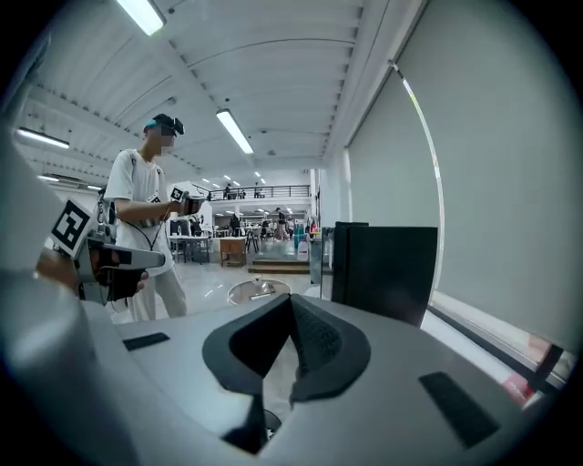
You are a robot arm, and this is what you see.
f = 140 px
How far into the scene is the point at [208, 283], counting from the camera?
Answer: 2.227m
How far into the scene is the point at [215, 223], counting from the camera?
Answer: 4.211m
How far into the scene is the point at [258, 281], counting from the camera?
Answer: 1.308m
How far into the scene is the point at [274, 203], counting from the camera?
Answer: 4.347m
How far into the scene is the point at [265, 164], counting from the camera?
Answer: 3.475m
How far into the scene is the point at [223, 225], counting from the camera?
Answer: 4.215m
